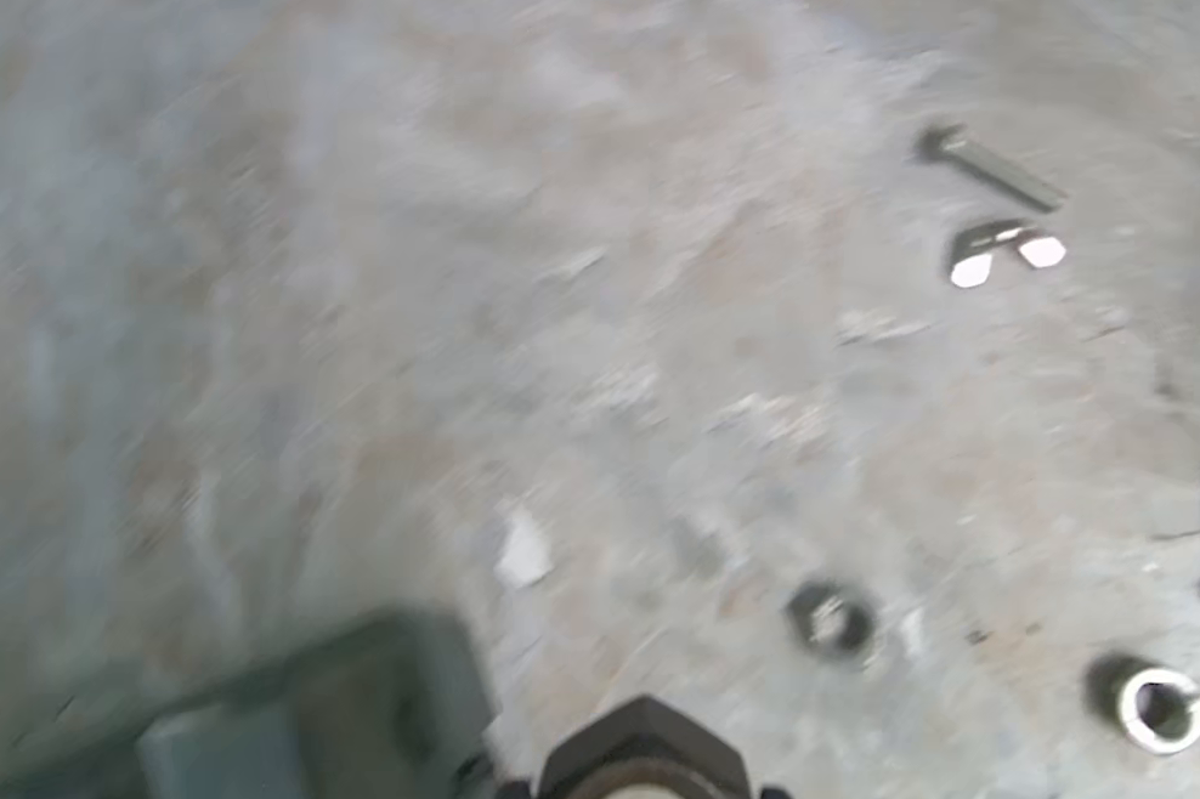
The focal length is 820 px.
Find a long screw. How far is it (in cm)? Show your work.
Location: (944, 143)
Edges: (925, 132), (1065, 199)
Size in the image = sqrt((1065 - 925)**2 + (199 - 132)**2) = 155 px
Actual size ~ 4.3 cm
Depth = focal length * actual size / size in the image = 820 * 4.3 / 155 = 22.7 cm
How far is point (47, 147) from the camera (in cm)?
29.9
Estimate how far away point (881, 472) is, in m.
0.23
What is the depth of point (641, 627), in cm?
23.4
